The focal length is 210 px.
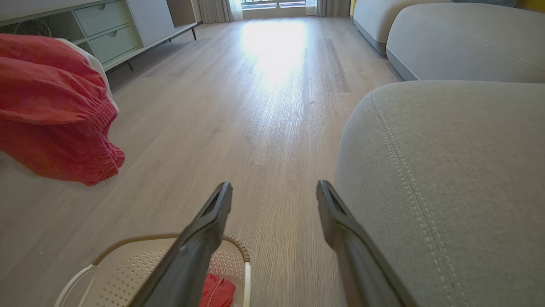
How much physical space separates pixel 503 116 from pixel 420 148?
12.1cm

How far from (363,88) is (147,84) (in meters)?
1.369

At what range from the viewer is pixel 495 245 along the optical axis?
150 millimetres

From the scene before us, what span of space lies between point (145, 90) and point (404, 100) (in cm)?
146.4

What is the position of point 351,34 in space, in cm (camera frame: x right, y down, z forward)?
(75.0, -110.8, 195.9)

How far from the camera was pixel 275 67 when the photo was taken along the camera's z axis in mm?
1462

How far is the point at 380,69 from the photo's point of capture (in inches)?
51.07

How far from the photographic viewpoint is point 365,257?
6.6 centimetres

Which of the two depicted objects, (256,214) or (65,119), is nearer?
(65,119)

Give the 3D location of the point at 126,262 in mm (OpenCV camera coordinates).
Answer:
(-271, 203, 385)

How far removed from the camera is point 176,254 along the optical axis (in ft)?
0.222

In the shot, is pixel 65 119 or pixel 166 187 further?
pixel 166 187

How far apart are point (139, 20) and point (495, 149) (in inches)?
74.49

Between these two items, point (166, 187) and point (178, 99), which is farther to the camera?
point (178, 99)

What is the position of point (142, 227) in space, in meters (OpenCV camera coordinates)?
(-0.361, 0.207, 0.586)

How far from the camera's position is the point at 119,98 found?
50.16 inches

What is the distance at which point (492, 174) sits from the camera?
0.629ft

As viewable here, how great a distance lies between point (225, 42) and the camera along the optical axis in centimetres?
208.7

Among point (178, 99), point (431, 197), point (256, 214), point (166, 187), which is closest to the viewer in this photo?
point (431, 197)

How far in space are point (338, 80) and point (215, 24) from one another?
2.434 meters

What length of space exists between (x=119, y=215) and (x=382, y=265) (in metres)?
0.760

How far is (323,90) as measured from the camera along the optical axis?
3.741ft

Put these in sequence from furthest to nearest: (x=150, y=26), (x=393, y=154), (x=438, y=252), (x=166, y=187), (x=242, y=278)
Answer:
(x=150, y=26) → (x=166, y=187) → (x=242, y=278) → (x=393, y=154) → (x=438, y=252)
